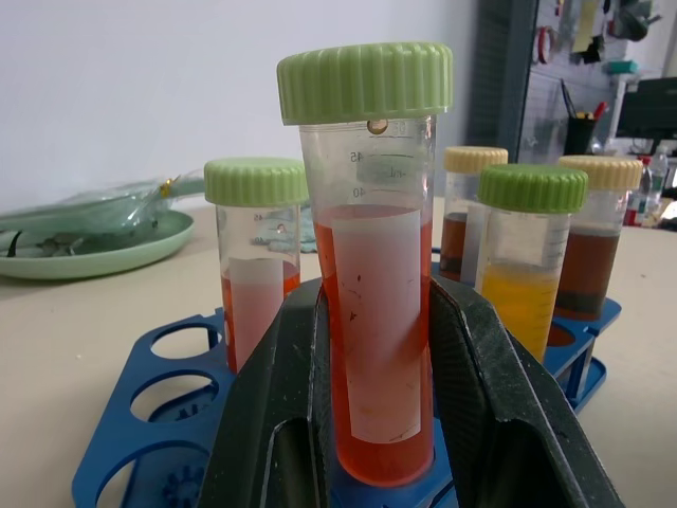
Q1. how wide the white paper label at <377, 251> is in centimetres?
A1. Just about 1.7 centimeters.

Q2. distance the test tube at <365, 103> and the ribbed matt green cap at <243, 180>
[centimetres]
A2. 6.4 centimeters or so.

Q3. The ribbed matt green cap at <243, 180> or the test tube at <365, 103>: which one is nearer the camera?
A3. Looks like the test tube.

